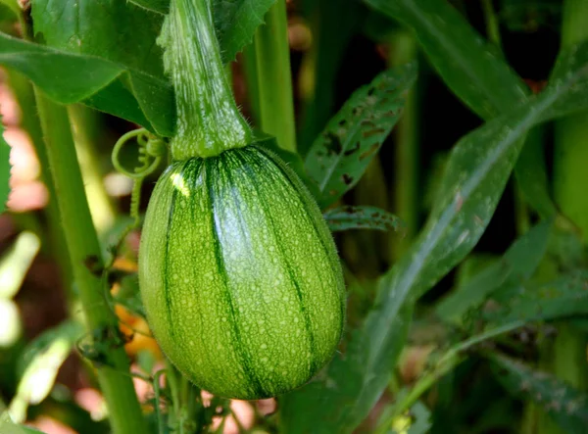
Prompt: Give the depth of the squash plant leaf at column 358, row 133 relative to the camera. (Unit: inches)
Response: Somewhere near 25.4 in.

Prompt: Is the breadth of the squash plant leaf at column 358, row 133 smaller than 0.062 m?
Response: yes

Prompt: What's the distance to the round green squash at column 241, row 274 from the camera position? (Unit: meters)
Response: I'd estimate 0.516 m.

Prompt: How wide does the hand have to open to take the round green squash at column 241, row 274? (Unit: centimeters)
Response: Looks like 8.8 cm.

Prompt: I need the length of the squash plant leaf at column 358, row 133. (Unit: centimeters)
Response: Looks like 9.3 cm.

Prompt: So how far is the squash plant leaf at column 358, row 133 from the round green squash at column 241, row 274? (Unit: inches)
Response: Looks like 6.2 in.

